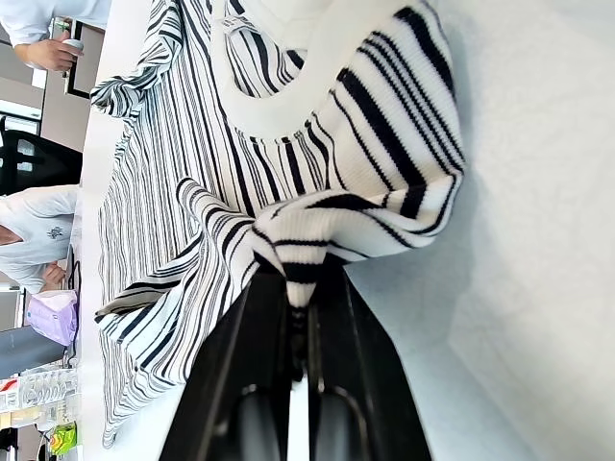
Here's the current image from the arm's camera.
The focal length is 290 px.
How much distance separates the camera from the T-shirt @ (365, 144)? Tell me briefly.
Roughly 0.086 metres from the viewpoint.
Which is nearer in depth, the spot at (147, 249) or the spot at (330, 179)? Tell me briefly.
Going with the spot at (330, 179).
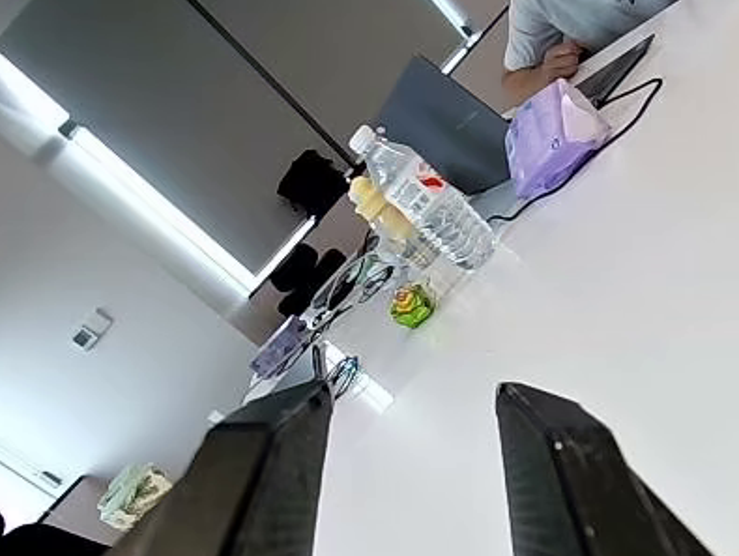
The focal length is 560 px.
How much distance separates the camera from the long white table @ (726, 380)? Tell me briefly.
Roughly 0.258 metres from the viewpoint.
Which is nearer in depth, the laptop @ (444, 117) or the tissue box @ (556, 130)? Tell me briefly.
Going with the tissue box.
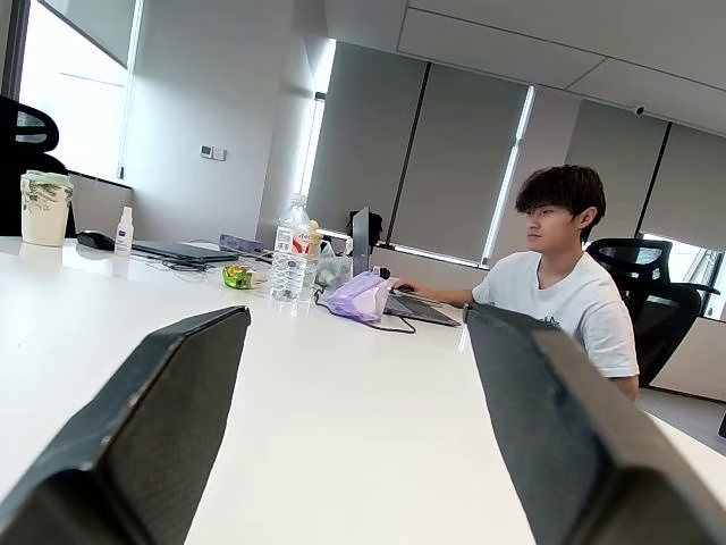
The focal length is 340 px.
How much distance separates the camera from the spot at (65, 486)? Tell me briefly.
Roughly 0.046 metres from the viewpoint.
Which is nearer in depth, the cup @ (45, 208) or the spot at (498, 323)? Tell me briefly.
Going with the spot at (498, 323).
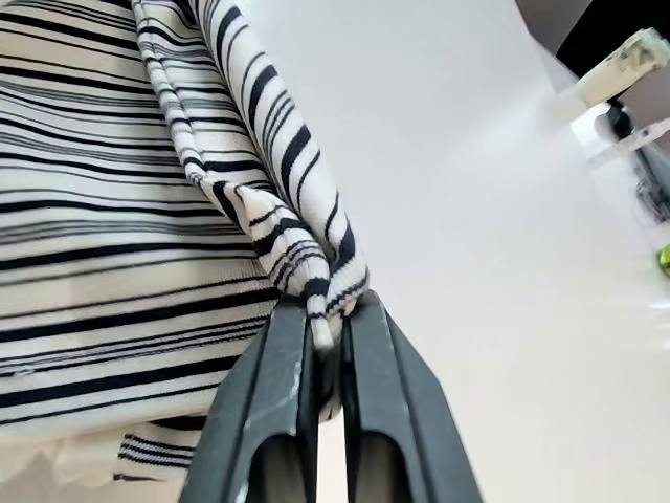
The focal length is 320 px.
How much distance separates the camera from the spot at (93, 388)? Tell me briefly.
Roughly 0.096 metres from the viewpoint.
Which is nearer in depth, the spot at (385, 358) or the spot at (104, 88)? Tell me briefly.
Going with the spot at (385, 358).
